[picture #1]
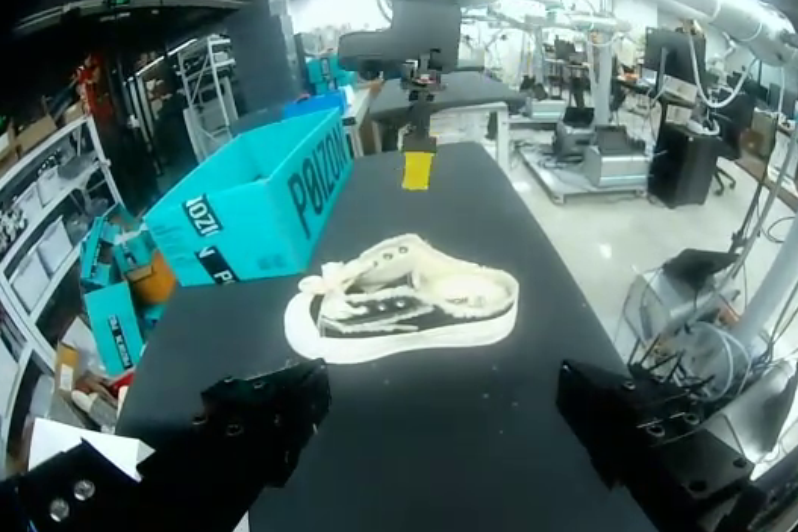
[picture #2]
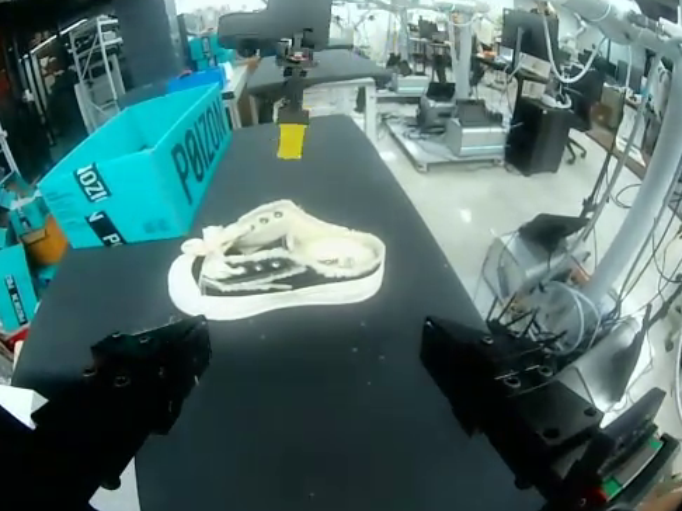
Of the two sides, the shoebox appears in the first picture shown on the left.
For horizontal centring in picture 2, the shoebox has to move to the right.
